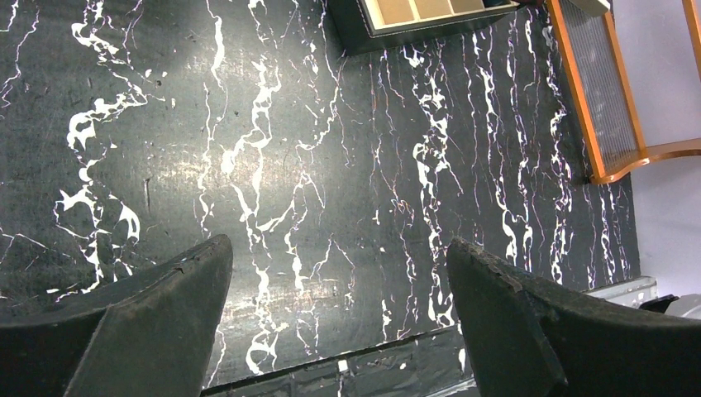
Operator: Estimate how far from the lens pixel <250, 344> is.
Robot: 0.305 meters
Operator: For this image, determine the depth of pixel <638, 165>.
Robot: 0.596 meters
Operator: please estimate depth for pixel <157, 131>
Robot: 0.282 meters
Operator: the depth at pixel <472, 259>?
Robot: 0.120 meters
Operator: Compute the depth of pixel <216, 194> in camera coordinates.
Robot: 0.301 meters
